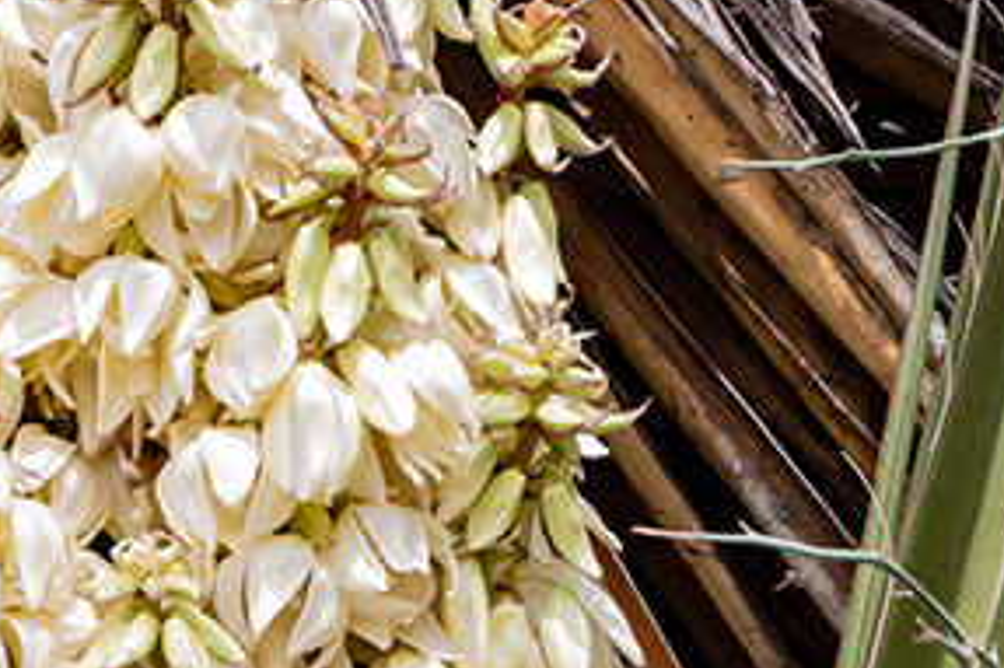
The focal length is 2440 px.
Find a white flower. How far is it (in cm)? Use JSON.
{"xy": [313, 435], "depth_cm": 80.1}
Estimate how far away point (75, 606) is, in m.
0.818
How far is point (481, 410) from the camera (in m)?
0.828
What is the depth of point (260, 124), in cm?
82.5
